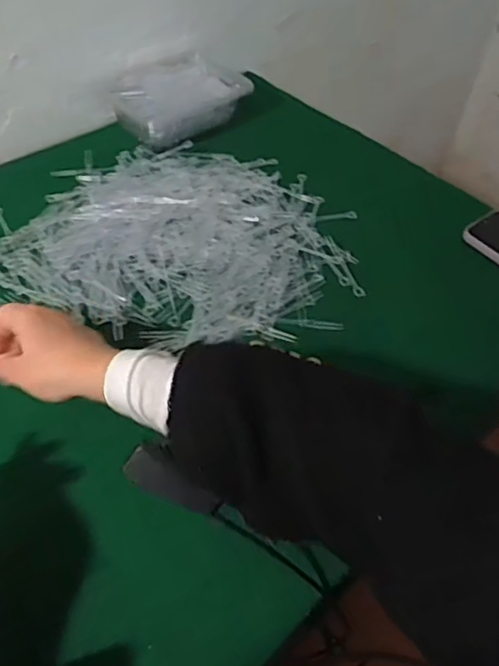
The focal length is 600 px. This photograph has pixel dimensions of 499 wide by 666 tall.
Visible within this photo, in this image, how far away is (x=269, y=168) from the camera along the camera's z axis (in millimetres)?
740

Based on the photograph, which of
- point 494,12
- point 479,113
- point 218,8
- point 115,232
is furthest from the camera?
point 479,113

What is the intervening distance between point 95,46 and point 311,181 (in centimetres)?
31.3

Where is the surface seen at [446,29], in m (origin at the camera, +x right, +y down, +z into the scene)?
(0.494, -0.762, 1.452)

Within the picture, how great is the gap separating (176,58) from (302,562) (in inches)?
26.02

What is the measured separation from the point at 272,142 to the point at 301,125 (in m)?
0.048

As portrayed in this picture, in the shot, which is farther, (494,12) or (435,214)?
(494,12)

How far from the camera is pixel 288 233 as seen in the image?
666 millimetres

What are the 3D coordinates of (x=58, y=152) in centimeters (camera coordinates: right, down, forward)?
(-23.8, -22.6, 74.3)

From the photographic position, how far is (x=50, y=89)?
0.712 meters

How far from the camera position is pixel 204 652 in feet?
1.317

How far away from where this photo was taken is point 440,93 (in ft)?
5.290

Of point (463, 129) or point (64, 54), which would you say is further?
point (463, 129)

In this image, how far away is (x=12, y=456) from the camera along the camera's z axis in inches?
19.01

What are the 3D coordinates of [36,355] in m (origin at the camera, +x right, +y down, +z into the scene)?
(-0.153, 0.015, 0.438)

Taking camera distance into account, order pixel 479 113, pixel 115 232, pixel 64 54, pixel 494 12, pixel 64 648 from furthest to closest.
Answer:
pixel 479 113, pixel 494 12, pixel 64 54, pixel 115 232, pixel 64 648

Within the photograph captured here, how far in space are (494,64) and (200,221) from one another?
112.1 centimetres

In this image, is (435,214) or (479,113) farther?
(479,113)

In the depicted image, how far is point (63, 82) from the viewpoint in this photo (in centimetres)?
72.0

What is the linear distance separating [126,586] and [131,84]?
1.902 ft

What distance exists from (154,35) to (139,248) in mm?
334

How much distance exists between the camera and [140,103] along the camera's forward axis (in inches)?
28.12

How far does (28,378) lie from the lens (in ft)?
1.453
